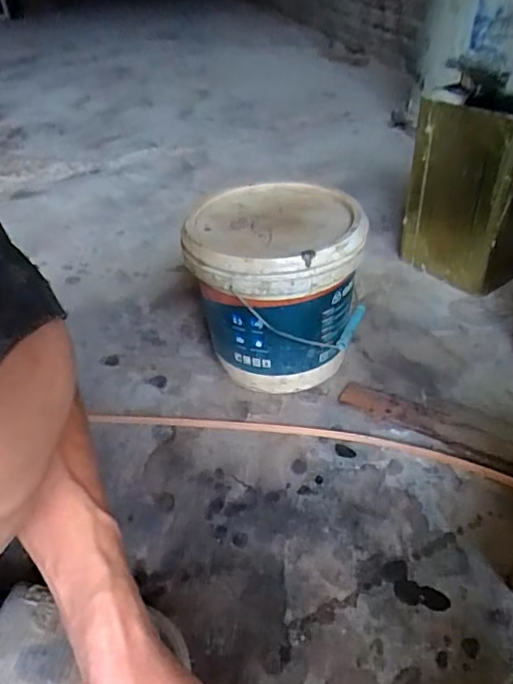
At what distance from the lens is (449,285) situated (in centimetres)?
80.1

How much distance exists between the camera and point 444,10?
1.08m

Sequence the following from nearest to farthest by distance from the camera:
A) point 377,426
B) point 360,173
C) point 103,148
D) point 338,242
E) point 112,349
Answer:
1. point 338,242
2. point 377,426
3. point 112,349
4. point 360,173
5. point 103,148

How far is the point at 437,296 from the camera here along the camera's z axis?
0.78m

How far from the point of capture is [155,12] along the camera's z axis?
239.8 centimetres

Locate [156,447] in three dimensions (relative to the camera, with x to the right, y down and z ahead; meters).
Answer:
(-0.116, 0.121, 0.612)

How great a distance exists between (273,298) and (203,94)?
60.43 inches

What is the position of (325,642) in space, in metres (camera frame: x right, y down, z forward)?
(0.057, 0.249, 0.441)

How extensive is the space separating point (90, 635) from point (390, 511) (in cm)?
32.6

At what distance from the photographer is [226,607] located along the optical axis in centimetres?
46.8

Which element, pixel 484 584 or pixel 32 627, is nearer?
pixel 32 627

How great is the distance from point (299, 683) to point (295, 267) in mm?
362

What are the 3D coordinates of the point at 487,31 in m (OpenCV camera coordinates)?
(0.440, -0.592, 1.012)

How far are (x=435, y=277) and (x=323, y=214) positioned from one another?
28.9 cm

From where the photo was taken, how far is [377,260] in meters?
0.88

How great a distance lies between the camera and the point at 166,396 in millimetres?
680

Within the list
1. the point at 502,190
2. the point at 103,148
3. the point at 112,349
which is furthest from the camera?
the point at 103,148

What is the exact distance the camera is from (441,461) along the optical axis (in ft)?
1.84

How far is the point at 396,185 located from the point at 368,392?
53.3 cm

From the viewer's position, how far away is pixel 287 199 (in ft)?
2.13

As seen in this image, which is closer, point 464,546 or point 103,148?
point 464,546
